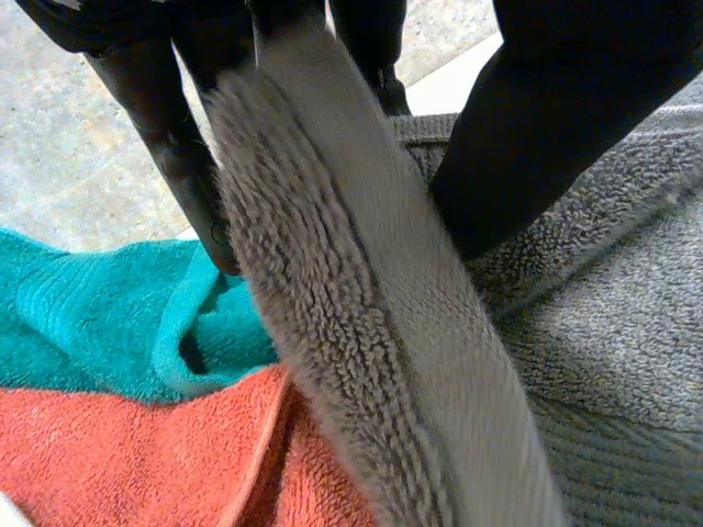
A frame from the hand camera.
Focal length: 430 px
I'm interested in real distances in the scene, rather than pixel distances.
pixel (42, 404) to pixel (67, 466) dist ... 1.5 in
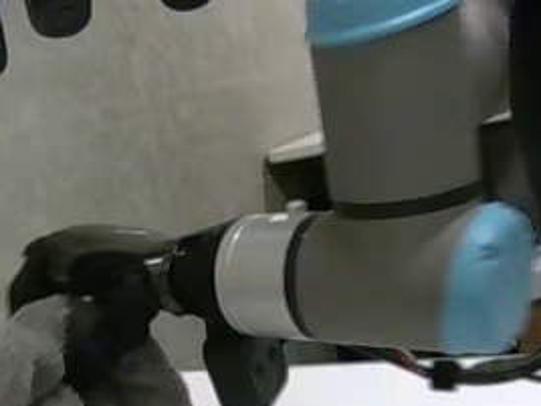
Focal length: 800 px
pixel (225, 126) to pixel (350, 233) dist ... 52.5 in
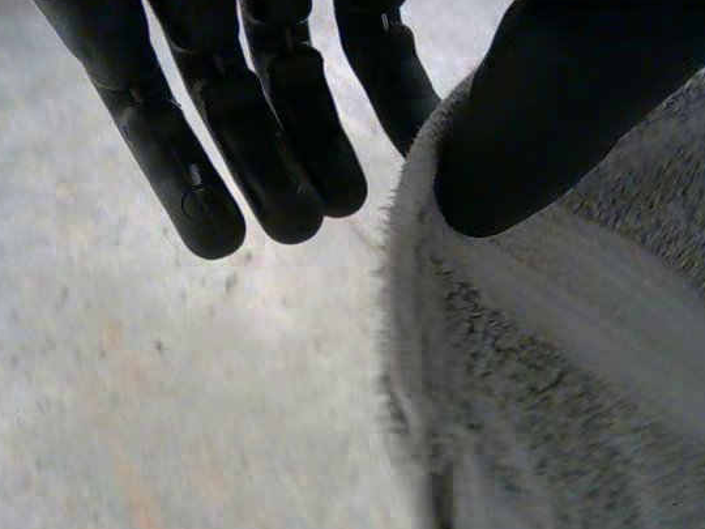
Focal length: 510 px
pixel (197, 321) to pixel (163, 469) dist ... 6.1 in
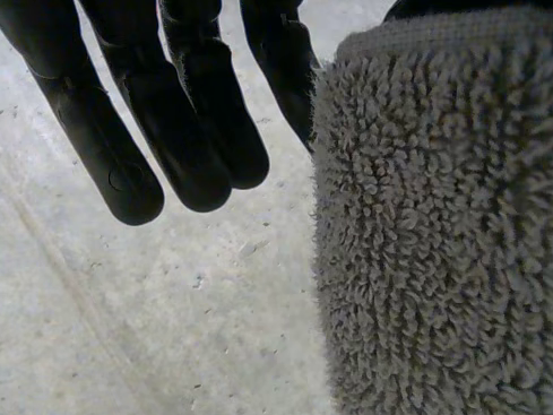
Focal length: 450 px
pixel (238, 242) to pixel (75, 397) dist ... 14.8 in
